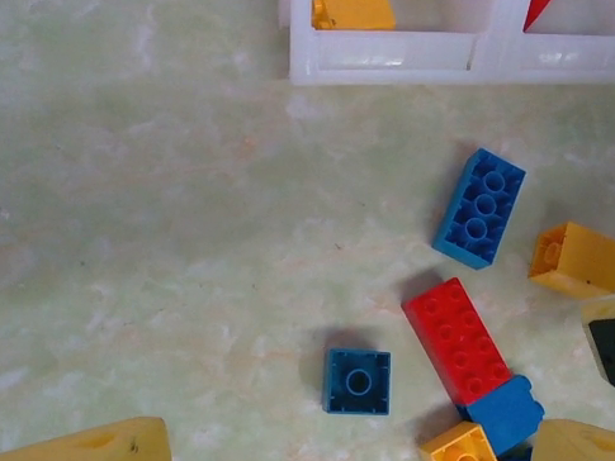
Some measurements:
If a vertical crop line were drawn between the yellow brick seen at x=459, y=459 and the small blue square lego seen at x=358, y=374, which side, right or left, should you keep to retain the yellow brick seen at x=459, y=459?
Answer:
right
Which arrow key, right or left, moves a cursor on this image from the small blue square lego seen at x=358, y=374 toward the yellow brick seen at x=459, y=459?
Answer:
right
